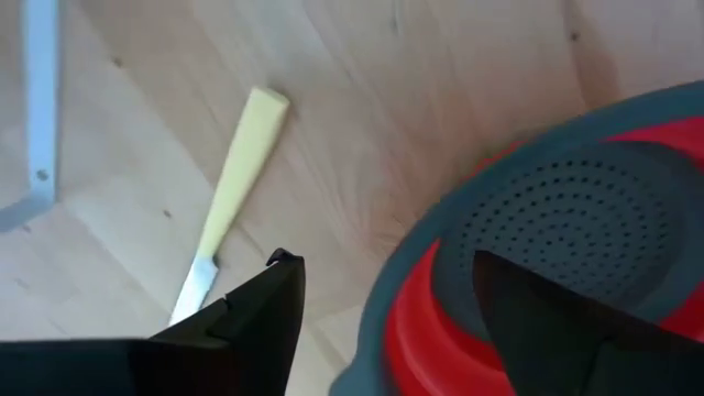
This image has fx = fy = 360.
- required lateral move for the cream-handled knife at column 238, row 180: Left.
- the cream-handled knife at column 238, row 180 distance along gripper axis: 9 cm.
